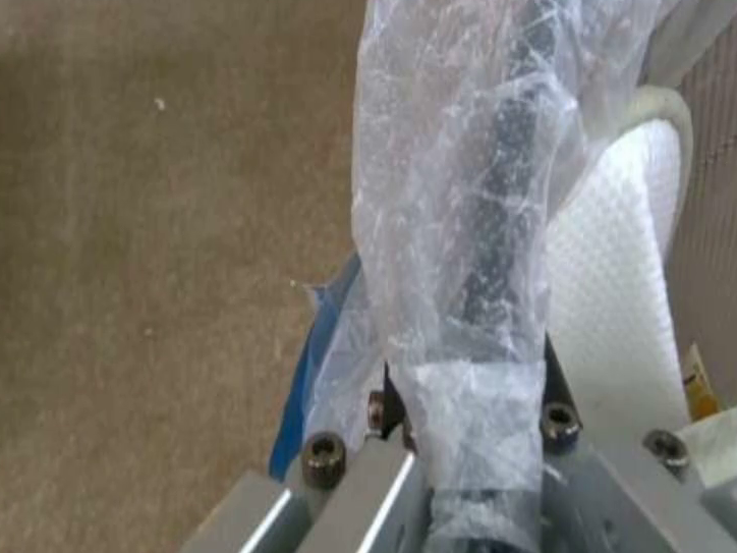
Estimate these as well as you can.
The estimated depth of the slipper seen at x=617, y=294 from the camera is 15cm.
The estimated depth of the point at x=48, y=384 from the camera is 45cm.
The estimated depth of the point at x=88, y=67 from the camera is 62cm.
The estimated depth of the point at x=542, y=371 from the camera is 9cm.
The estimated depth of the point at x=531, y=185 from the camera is 9cm.
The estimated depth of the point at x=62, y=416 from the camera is 44cm.
